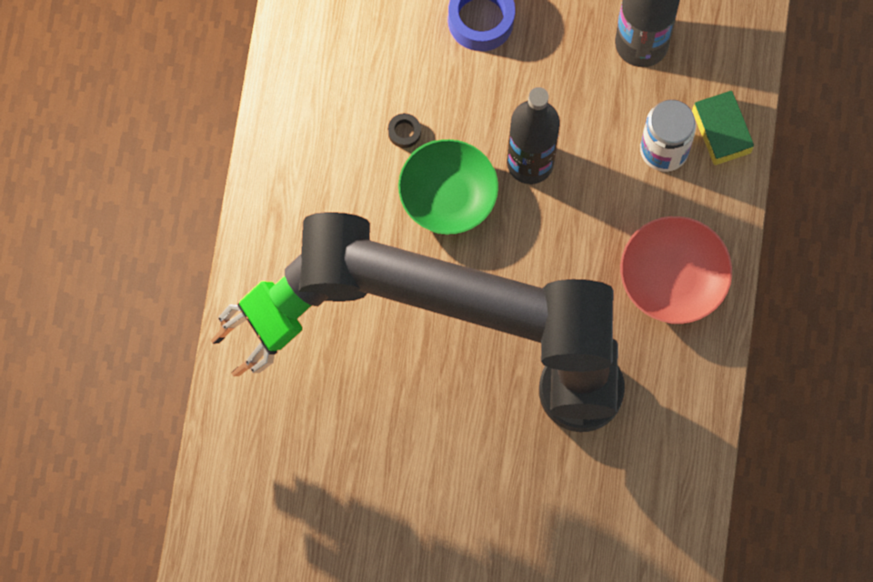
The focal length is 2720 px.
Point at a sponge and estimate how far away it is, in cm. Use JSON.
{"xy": [723, 127], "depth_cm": 430.4}
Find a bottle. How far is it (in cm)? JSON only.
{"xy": [533, 138], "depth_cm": 412.3}
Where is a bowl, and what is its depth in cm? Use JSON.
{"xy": [676, 269], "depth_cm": 427.3}
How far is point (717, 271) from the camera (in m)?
4.258
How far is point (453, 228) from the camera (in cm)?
426.9
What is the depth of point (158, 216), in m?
5.239
